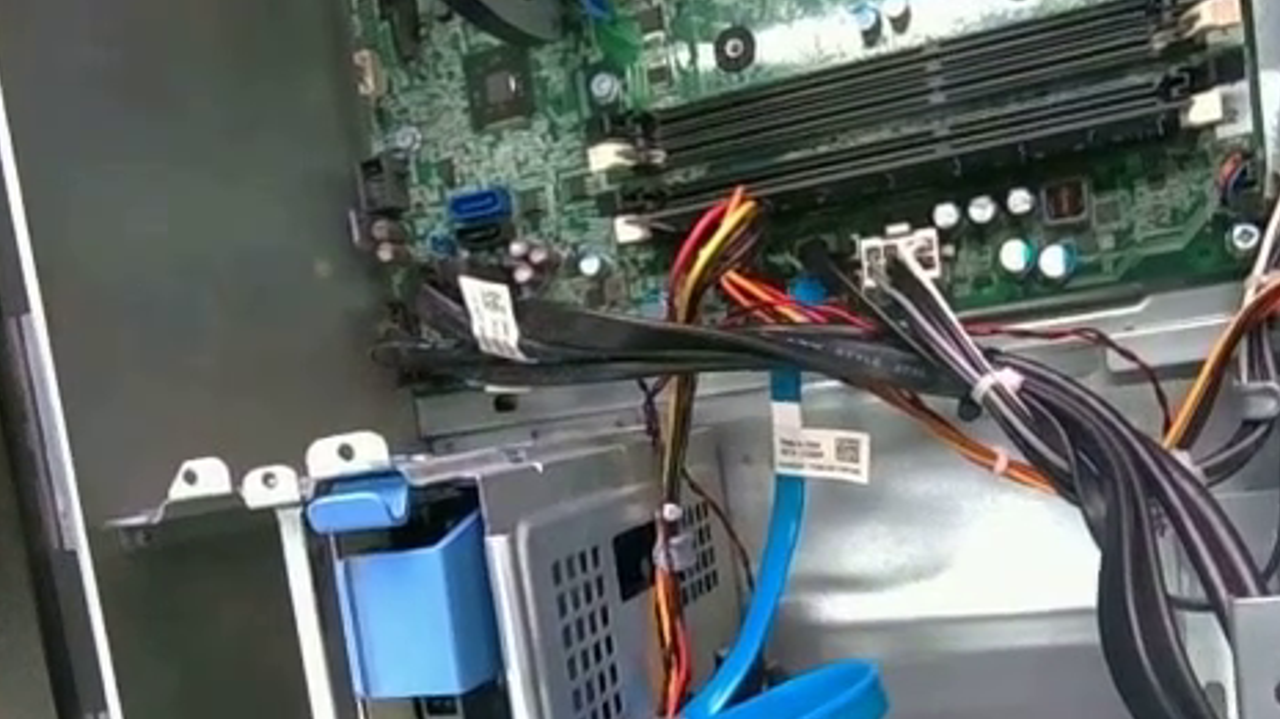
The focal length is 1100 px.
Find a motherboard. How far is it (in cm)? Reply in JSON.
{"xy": [973, 50], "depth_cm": 27.0}
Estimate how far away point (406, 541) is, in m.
0.20
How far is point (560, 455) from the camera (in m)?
0.23
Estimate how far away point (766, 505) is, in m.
0.33
